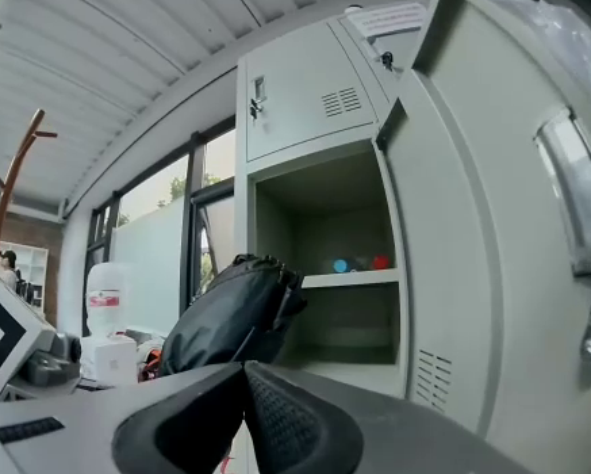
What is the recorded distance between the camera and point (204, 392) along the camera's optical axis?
0.062 m

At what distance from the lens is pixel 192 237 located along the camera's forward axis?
140.7 cm

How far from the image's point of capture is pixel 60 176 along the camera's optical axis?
1.820 m

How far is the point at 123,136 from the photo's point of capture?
1673mm

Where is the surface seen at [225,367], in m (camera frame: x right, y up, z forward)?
(-0.033, -0.066, 0.086)

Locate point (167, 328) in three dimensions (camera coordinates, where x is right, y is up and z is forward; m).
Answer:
(-1.063, -0.772, 1.385)

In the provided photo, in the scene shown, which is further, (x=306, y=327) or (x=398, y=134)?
(x=306, y=327)

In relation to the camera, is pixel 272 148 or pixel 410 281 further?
pixel 272 148

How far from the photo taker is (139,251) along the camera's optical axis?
5.738ft

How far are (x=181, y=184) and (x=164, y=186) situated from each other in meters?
0.332

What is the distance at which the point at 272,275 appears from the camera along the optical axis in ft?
0.527

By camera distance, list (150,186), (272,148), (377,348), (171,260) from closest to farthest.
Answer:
1. (272,148)
2. (377,348)
3. (171,260)
4. (150,186)

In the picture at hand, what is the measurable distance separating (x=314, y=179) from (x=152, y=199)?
86.04 inches

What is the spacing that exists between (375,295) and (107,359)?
1369 mm

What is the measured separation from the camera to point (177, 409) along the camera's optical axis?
0.047 m

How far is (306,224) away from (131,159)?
2.320 meters

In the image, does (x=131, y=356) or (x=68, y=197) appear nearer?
(x=131, y=356)

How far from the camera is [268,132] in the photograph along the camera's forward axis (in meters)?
0.419

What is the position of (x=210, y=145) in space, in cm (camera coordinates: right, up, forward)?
(-75.4, 87.6, 173.3)

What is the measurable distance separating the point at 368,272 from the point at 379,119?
0.261 metres

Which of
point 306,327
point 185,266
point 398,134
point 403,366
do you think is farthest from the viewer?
point 185,266

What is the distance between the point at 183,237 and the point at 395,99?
152.5 cm

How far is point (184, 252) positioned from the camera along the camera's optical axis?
1360 mm
